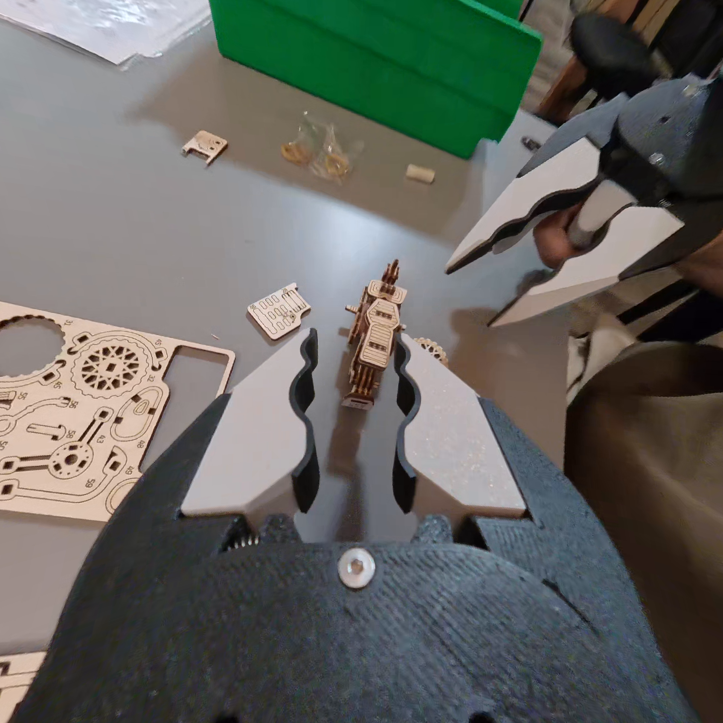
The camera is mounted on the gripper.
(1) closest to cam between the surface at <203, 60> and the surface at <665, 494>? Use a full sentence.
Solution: Between the surface at <203, 60> and the surface at <665, 494>, the one that comes first in depth is the surface at <665, 494>.
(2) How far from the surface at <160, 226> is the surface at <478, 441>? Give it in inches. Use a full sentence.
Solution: Measured point to point, the surface at <478, 441> and the surface at <160, 226> are 9.0 in apart.
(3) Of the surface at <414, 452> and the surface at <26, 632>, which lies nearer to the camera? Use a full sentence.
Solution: Of the two, the surface at <414, 452> and the surface at <26, 632>, the one nearest the camera is the surface at <414, 452>.
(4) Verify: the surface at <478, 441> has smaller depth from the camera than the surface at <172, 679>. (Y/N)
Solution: N
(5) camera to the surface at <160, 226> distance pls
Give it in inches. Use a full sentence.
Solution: The camera sees the surface at <160, 226> at a depth of 7.8 in.
